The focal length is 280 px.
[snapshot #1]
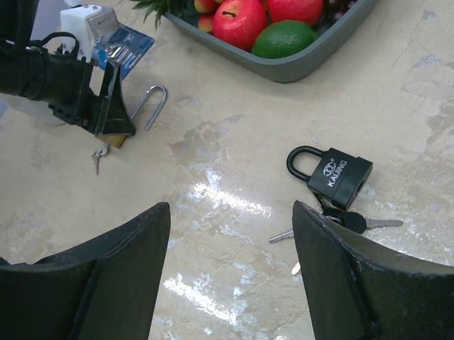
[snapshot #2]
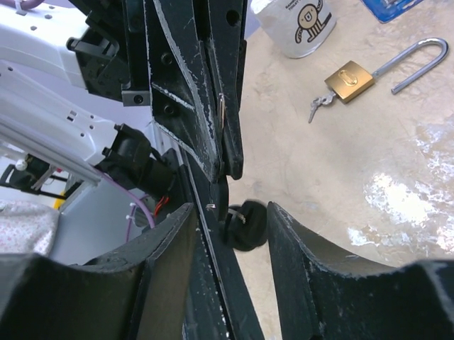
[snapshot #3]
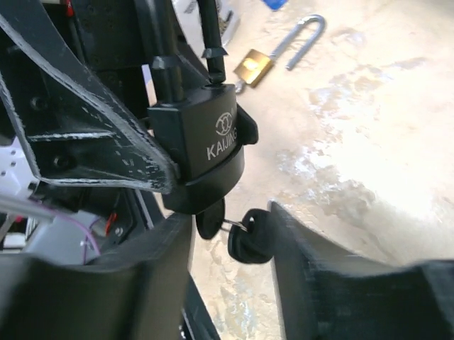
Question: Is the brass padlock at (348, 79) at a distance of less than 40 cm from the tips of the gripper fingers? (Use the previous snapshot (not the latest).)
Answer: yes

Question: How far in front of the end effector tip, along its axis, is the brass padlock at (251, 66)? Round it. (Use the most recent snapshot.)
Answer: 30 cm

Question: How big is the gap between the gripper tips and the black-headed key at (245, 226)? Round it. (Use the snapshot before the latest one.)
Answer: 2 cm

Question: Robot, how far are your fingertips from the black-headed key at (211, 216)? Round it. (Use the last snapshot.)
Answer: 1 cm

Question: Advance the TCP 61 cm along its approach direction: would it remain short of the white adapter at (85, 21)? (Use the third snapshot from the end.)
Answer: no

